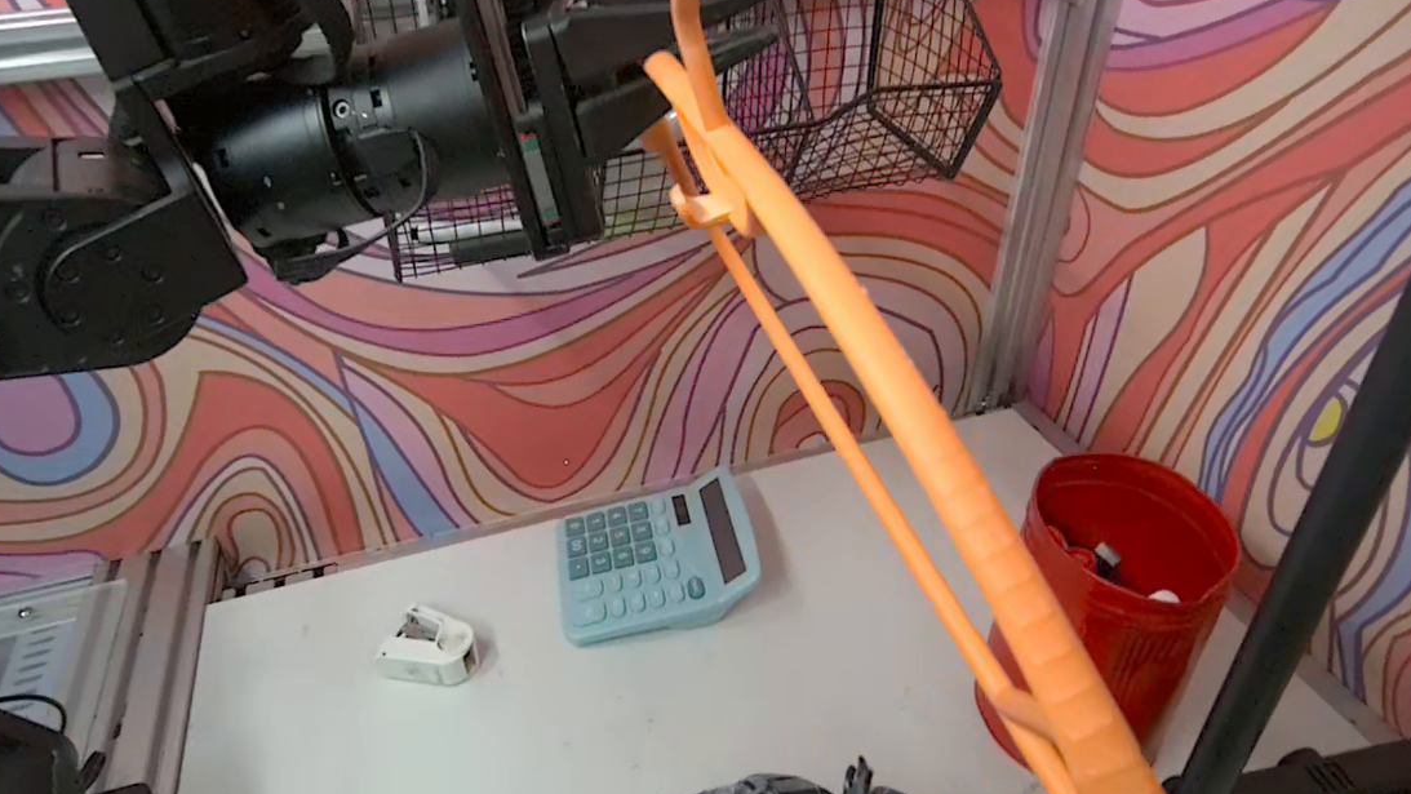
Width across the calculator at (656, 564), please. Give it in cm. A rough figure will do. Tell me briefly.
About 15 centimetres across.

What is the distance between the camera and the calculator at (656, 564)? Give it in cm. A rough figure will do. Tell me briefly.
Roughly 64 centimetres from the viewpoint.

